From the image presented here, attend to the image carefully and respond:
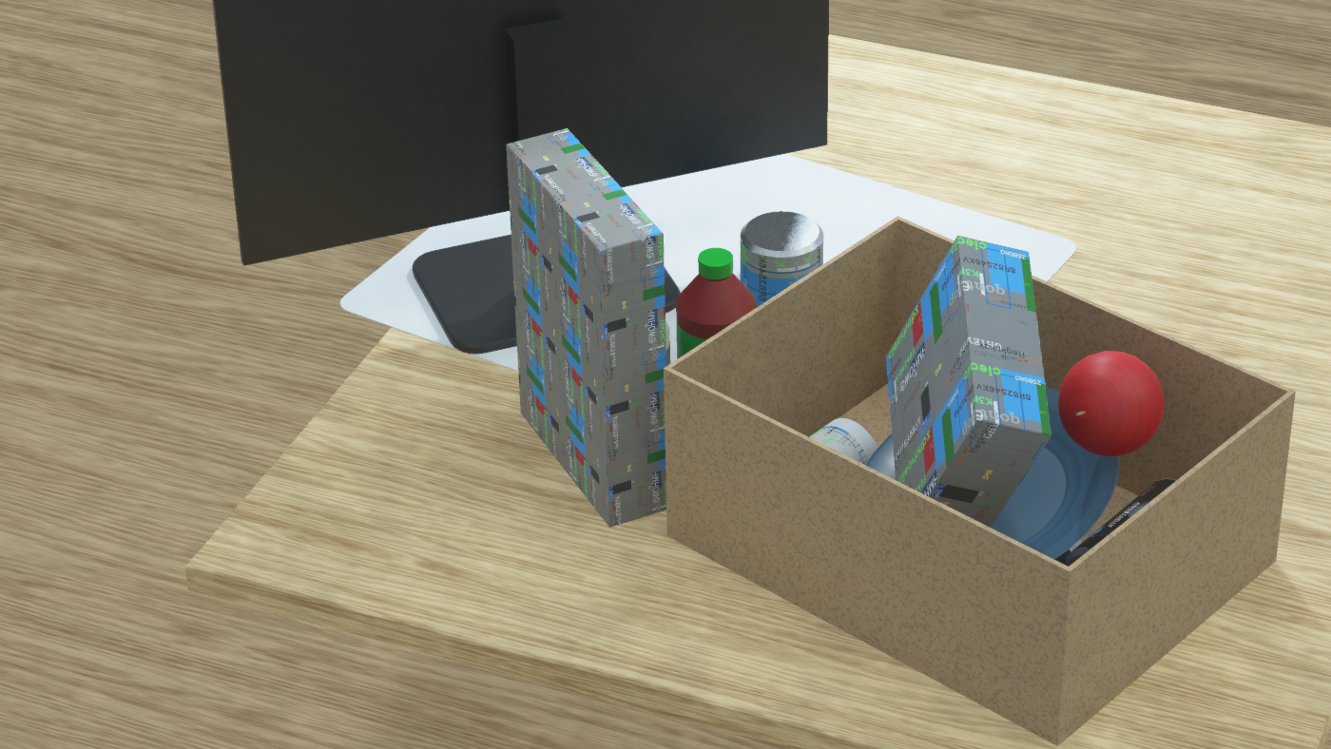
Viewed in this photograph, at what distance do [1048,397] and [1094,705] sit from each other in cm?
29.1

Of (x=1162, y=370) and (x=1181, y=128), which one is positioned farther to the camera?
(x=1181, y=128)

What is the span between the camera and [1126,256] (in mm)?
3011

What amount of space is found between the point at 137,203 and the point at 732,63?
208.4 cm

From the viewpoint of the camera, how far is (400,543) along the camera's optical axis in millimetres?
2674

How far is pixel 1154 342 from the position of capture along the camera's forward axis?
260.9 centimetres

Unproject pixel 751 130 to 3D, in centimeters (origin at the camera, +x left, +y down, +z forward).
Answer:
(-7.9, -22.5, 296.4)

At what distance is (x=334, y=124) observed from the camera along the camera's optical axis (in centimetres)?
280.6

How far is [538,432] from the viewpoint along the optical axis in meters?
2.789

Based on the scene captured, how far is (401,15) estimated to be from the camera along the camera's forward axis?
2770 mm

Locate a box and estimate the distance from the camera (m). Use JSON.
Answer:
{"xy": [970, 382], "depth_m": 2.470}

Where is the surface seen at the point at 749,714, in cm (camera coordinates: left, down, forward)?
(-6.5, 26.3, 249.3)

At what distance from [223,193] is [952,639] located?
2.563 metres

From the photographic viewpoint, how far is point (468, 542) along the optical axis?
267.3 cm

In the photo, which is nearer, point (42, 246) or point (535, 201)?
point (535, 201)

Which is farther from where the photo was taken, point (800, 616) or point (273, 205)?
point (273, 205)

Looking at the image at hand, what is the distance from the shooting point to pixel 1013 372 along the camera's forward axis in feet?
8.155

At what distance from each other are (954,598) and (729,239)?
680 mm
